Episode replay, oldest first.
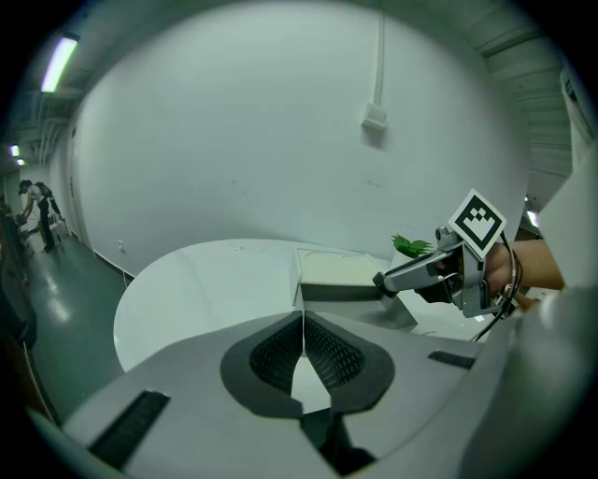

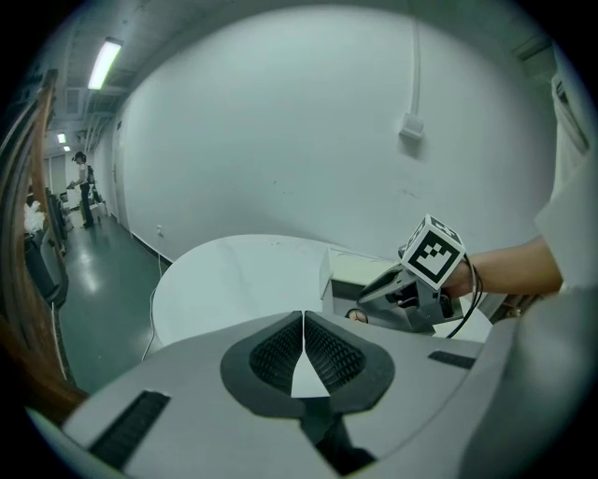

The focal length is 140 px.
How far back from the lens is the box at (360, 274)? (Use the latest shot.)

Close to 322 millimeters.

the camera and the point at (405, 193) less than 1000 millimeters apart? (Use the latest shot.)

yes

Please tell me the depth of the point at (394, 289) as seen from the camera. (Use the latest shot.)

The depth is 185 millimeters.

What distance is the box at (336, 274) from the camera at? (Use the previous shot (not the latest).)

Maybe 310 millimeters.

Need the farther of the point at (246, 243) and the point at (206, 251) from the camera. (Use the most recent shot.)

The point at (246, 243) is the more distant one.

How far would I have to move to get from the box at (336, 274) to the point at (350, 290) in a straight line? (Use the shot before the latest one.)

Close to 51 millimeters.

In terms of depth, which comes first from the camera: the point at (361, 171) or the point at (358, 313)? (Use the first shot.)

It's the point at (358, 313).

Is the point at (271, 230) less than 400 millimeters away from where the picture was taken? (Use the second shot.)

no

